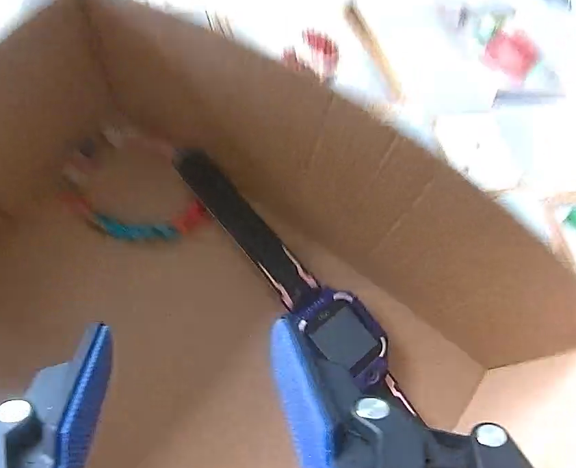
**depth of the spot at pixel column 200, row 416**
Around 18.9 cm.

**Need depth of the spot at pixel column 347, row 20 from the camera.**
Roughly 31.0 cm from the viewpoint.

**Which one is more in the foreground, the spot at pixel column 443, row 141 or the spot at pixel column 264, row 432?**
The spot at pixel column 264, row 432 is in front.

